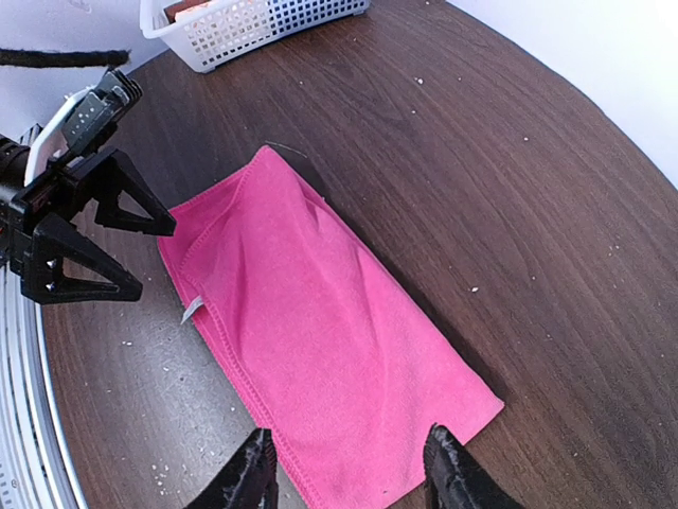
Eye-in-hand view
[request] Is the small white label within a 15 centimeters straight-line reach from the fingertips of the gripper? (yes/no)
[reply] No.
[request] The small white label is fixed in place; which horizontal direction should the pink towel at pixel x=335, y=363 be shifted to reach it?
[reply] Left.
[request] If the gripper were moved 6.9 centimeters forward, would its fingertips stop short of the pink towel at pixel x=335, y=363? (yes/no)
[reply] Yes.
